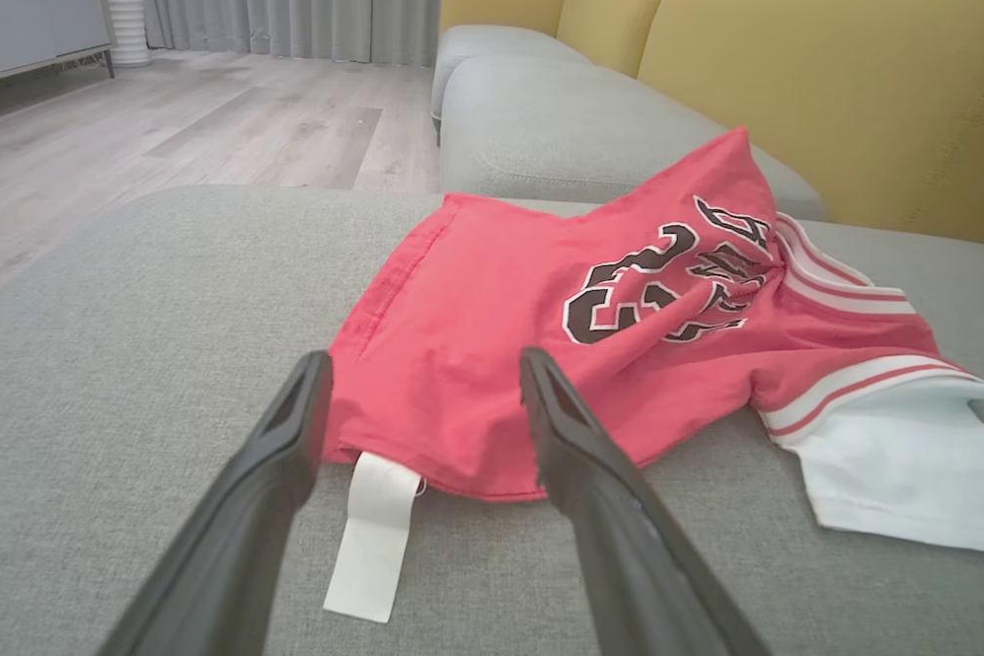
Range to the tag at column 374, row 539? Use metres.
It's 0.192 m away.
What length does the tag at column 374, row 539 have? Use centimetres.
My estimate is 5.8 cm.
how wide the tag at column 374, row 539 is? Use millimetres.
I'd say 26 mm.
